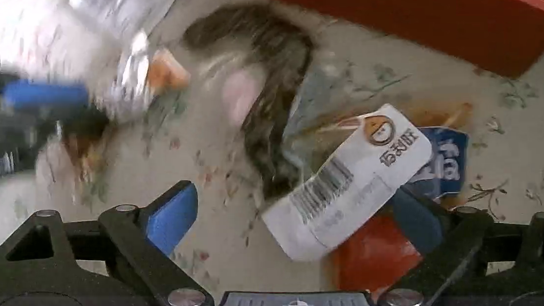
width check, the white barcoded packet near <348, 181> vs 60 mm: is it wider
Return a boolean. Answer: False
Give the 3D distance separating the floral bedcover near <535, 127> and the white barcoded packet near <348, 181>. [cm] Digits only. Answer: 11.9
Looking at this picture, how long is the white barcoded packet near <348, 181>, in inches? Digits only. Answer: 3.2
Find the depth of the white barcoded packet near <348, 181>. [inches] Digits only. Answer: 6.2
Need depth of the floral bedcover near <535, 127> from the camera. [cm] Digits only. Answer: 18.0
